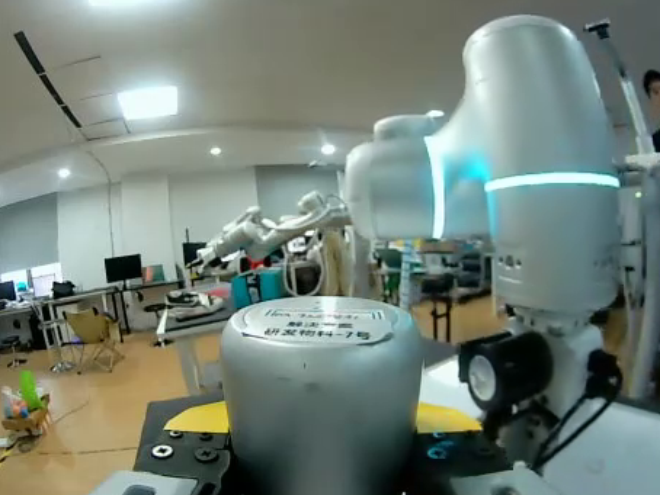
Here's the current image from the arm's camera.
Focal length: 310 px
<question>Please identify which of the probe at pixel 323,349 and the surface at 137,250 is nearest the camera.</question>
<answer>From the camera's viewpoint, the closer of the probe at pixel 323,349 and the surface at 137,250 is the probe at pixel 323,349.</answer>
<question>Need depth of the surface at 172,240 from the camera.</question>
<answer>Along the camera's viewing axis, the surface at 172,240 is 439.2 cm out.</answer>
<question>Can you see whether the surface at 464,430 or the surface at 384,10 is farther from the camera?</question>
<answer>Depth comparison of the surface at 464,430 and the surface at 384,10: the farther is the surface at 384,10.</answer>
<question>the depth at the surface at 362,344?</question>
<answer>The distance from the camera to the surface at 362,344 is 6.3 cm.</answer>
